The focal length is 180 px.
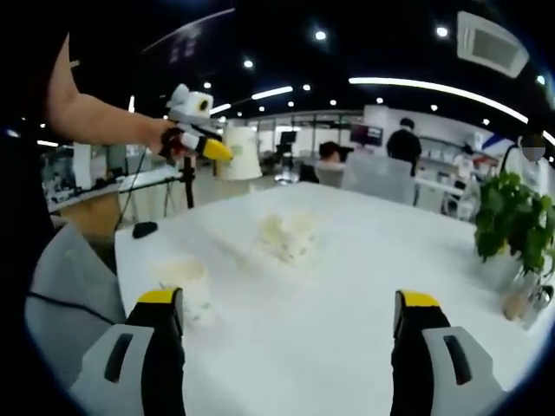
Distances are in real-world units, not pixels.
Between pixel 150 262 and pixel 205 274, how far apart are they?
0.265m

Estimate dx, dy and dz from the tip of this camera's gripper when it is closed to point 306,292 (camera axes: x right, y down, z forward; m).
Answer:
(0.025, 0.094, 0.184)

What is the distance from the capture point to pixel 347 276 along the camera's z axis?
35.6 centimetres

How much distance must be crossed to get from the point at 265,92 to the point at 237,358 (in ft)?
16.526

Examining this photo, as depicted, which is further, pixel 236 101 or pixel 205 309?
pixel 236 101

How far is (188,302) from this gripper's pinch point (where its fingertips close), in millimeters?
162

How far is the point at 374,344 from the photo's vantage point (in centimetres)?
19.4

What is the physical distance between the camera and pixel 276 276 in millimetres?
356

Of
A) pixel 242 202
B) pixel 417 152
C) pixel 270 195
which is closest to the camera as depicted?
pixel 242 202

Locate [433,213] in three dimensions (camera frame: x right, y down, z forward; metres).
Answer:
(0.824, 0.015, 0.796)

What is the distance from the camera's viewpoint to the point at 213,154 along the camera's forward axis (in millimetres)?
260

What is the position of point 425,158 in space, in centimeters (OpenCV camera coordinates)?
(350.0, -133.4, 354.0)

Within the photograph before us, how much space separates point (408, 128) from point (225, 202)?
8.294 feet

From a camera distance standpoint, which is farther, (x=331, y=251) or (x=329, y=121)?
(x=329, y=121)

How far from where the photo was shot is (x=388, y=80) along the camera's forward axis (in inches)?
92.83

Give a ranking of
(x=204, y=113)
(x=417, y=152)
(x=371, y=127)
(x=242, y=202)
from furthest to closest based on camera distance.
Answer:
(x=371, y=127) → (x=417, y=152) → (x=242, y=202) → (x=204, y=113)

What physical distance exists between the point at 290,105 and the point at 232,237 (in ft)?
19.644

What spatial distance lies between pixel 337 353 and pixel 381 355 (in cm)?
6.7

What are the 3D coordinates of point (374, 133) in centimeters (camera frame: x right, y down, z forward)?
(146.4, -129.0, 264.2)

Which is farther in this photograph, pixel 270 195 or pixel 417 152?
pixel 417 152

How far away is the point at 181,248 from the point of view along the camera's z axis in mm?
419

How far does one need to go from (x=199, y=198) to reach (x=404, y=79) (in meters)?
4.814

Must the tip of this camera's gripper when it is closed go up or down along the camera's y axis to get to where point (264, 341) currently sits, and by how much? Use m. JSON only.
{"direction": "down", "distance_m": 0.127}

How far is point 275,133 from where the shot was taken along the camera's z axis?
219.67 inches

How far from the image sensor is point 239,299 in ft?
0.935

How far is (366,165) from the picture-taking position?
1091 mm

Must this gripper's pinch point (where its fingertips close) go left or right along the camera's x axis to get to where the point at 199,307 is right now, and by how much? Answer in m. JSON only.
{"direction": "left", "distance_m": 0.129}
